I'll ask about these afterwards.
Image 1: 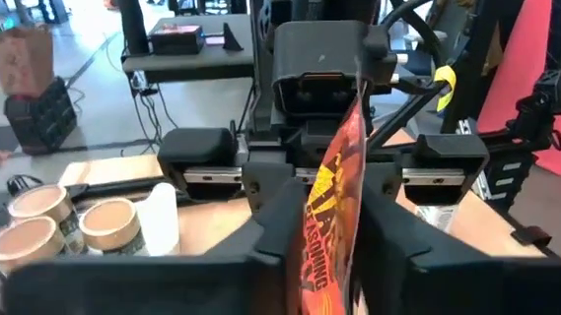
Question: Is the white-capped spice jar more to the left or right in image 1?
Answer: left

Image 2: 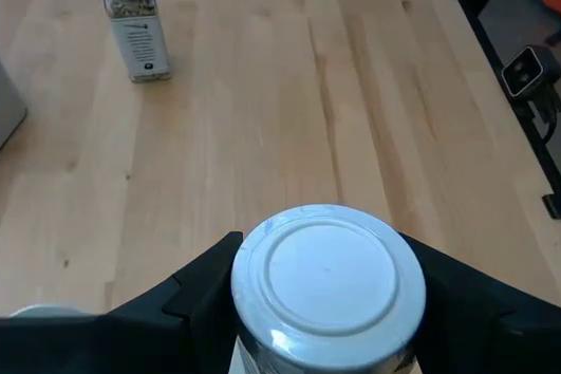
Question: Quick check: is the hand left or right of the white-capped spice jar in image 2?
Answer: right

